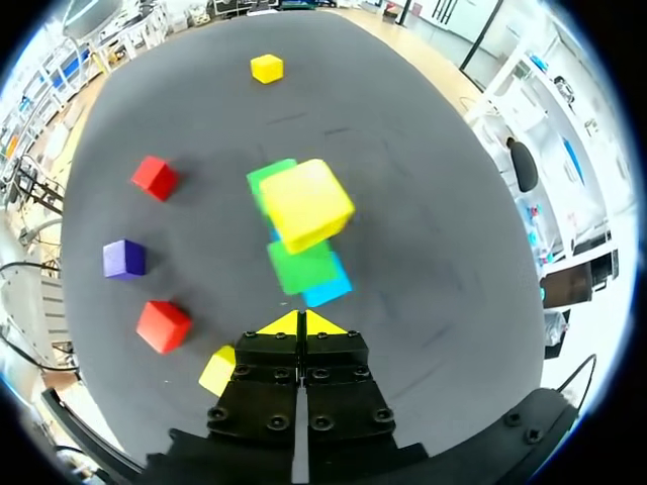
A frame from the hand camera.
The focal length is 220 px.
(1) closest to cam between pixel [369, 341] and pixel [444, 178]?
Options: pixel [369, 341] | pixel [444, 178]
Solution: pixel [369, 341]
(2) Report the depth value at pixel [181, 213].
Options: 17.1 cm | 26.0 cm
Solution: 17.1 cm
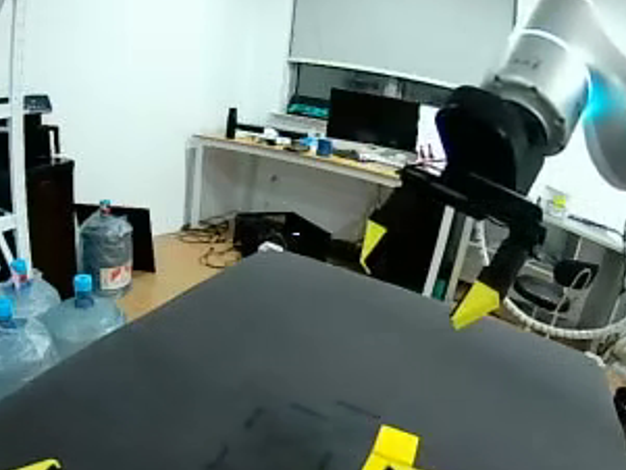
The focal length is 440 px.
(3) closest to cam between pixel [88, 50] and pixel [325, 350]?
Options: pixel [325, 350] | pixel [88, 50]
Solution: pixel [325, 350]
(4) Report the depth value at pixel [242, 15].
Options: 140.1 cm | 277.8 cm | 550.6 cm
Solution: 277.8 cm
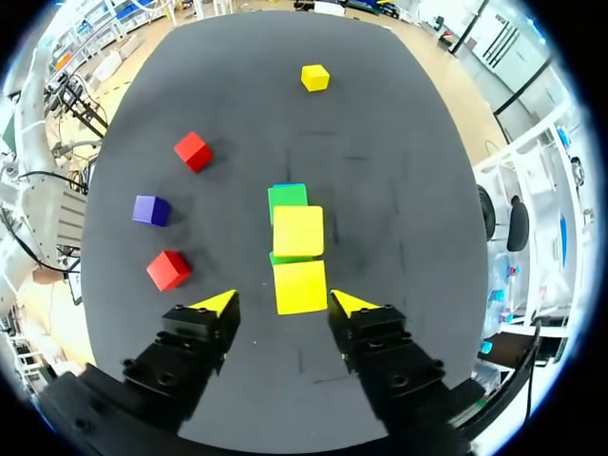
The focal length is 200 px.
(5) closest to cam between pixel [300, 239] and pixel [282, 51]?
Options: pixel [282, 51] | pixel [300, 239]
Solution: pixel [300, 239]
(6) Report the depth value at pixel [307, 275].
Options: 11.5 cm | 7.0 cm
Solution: 11.5 cm
